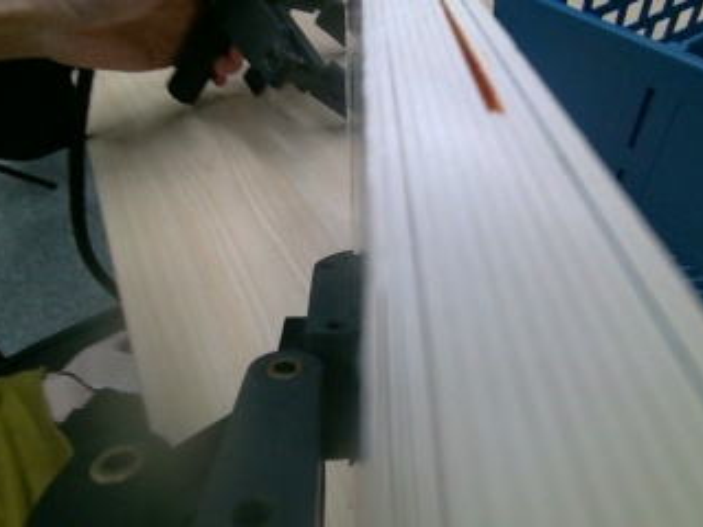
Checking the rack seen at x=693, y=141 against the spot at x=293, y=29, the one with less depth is the rack seen at x=693, y=141.
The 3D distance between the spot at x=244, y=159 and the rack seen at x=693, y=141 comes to twenty-three centimetres.
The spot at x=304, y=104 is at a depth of thirty-three centimetres.
